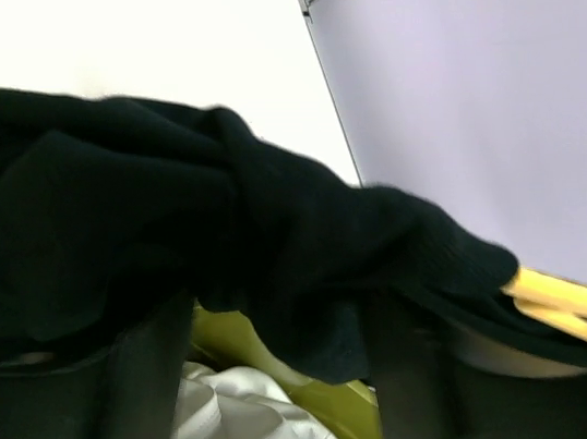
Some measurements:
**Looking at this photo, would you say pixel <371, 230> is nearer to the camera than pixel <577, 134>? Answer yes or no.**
yes

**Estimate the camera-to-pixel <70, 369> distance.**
7 cm

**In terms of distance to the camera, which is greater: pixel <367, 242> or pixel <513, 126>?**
pixel <513, 126>

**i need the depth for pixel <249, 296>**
12 cm

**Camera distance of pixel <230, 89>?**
49 cm

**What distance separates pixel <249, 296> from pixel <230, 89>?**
41 cm

